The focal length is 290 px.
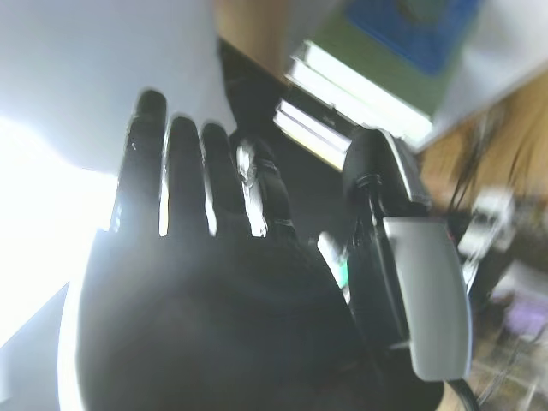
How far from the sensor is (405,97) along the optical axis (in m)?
0.343

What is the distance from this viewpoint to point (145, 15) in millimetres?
298

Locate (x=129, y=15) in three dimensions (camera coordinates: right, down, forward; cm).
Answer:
(-15.7, -21.4, 28.2)

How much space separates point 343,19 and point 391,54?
78mm

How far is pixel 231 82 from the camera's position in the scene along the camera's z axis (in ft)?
1.891

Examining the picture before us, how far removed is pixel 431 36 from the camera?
0.379 meters

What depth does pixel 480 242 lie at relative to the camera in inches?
34.68

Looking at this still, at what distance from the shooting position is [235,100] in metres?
0.639

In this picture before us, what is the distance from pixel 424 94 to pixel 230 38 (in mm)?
306

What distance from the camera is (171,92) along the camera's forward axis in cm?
41.9

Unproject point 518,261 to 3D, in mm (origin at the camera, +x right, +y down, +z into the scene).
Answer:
(738, 113, 871)

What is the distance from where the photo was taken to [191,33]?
372 mm

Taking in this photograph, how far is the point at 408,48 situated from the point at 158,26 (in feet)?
1.030

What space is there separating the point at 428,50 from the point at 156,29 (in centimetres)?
34.7

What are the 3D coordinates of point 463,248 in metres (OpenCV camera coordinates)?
(0.593, 0.076, 0.925)

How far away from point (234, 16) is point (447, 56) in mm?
306

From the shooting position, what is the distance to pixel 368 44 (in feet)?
1.186
